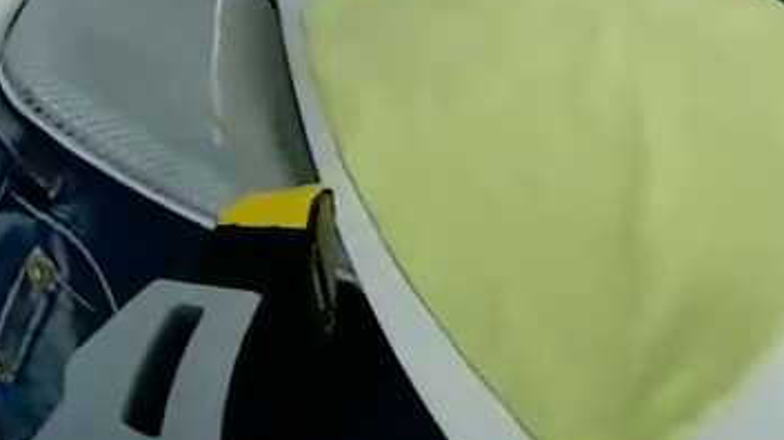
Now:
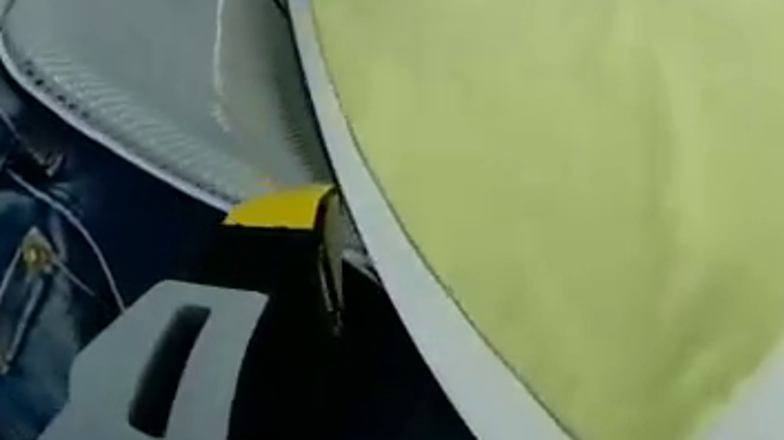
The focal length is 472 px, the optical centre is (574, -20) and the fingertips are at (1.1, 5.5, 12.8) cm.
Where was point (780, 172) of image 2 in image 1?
[762, 195]
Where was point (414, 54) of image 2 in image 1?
[402, 78]
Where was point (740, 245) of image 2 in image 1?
[720, 265]
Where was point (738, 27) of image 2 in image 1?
[721, 52]
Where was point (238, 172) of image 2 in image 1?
[230, 194]
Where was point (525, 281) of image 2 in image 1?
[504, 304]
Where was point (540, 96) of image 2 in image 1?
[523, 120]
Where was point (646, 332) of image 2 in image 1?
[619, 355]
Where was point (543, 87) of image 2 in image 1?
[525, 111]
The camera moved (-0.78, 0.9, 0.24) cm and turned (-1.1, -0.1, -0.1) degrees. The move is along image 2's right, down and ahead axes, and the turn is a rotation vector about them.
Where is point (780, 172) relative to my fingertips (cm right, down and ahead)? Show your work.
Same point in image 1: (762, 195)
Lens distortion: too large to triangulate
Estimated depth ≈ 16.4 cm
Right of the camera ≈ 8.2 cm
Down from the camera ≈ 7.6 cm
From the fingertips = (right, down, depth) - fingertips = (8.2, 7.6, 16.4) - (1.1, 5.5, 12.8) = (7.1, 2.1, 3.6) cm
If I closed now, would that point be between the fingertips? no
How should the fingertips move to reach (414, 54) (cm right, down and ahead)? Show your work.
Same point in image 1: (402, 78)
Lens distortion: too large to triangulate
Estimated depth ≈ 25.4 cm
Right of the camera ≈ -9.1 cm
Down from the camera ≈ 4.2 cm
From the fingertips = (right, down, depth) - fingertips = (-9.1, 4.2, 25.4) - (1.1, 5.5, 12.8) = (-10.2, -1.3, 12.6) cm
If I closed now, would that point be between the fingertips? no
